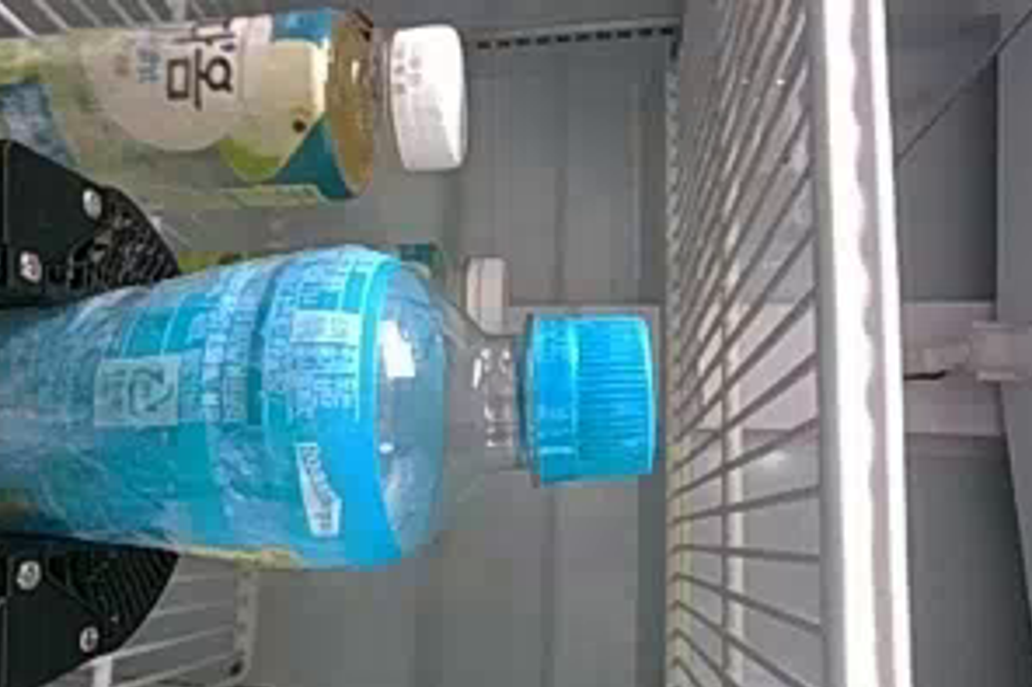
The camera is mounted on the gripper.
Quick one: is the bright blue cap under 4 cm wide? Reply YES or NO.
YES.
